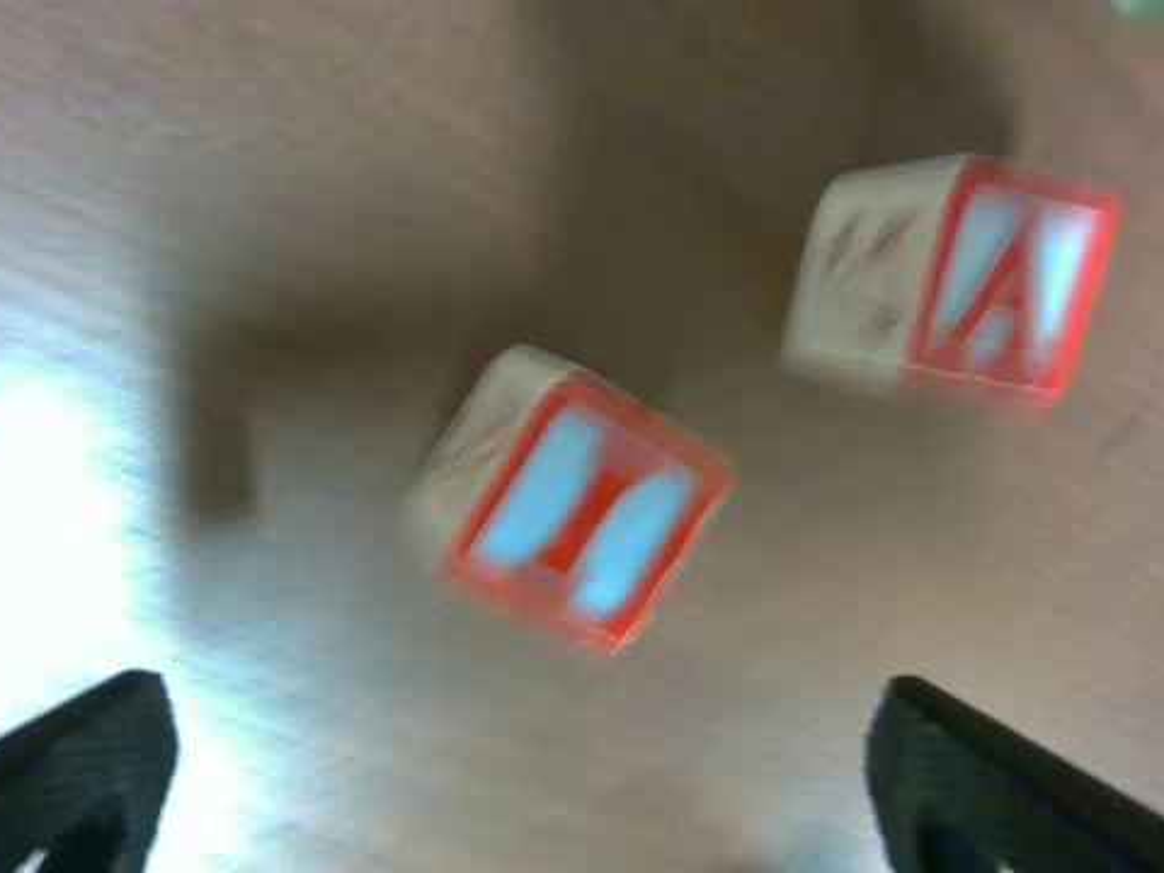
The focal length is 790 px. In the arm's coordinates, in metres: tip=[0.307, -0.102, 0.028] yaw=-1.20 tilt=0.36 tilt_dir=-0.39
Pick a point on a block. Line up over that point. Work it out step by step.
Block: pixel (566, 495)
Where the gripper would land: (449, 592)
Gap right in the image ≈ 0.010 m
Gap up in the image ≈ 0.025 m
Image right, in the arm's axes = (cos(yaw), sin(yaw)) = (cos(-1.20), sin(-1.20)) = (0.362, -0.932)
Image up, in the arm's axes = (-sin(yaw), cos(yaw)) = (0.932, 0.362)
Move = gap right · image right + gap up · image up = 0.010 · (0.362, -0.932) + 0.025 · (0.932, 0.362) = (0.027, 0.000) m
Goal = tip + move = (0.307, -0.102) + (0.027, 0.000) = (0.334, -0.102) m
Length of the move = √(0.027² + 0.000²) = 0.027 m
Lined up before the move (within 0.02 m)? 0.027 ≥ 0.02, so no
